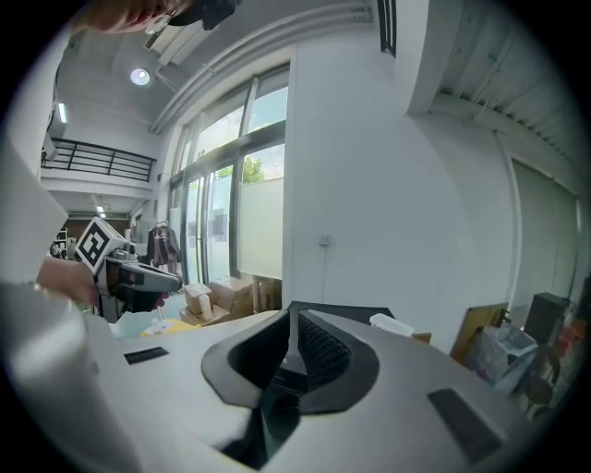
depth from camera for the point at (218, 236)
I need it in cm.
205cm

Need depth of the point at (224, 134) from the camera. I need it in cm.
201cm

Which has more distance from the camera: the point at (302, 129) or the point at (375, 258)?
The point at (302, 129)

please estimate depth for the point at (220, 198)
I need it in cm.
204cm

Estimate depth: the point at (342, 163). I need it in cm.
106cm

I want to know how far the point at (310, 272) is from the camera. I need it in cm.
118cm

